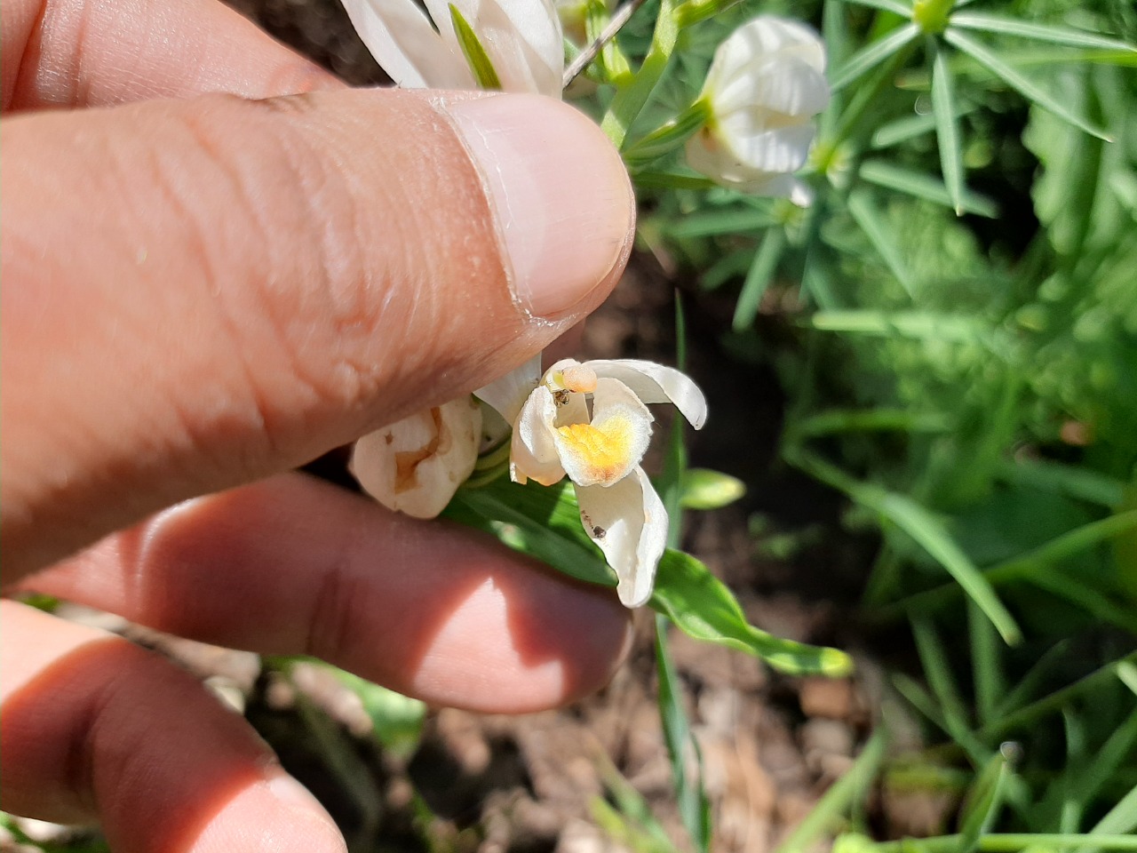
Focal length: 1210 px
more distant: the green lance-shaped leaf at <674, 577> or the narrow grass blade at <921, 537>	the narrow grass blade
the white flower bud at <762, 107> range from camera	10 cm
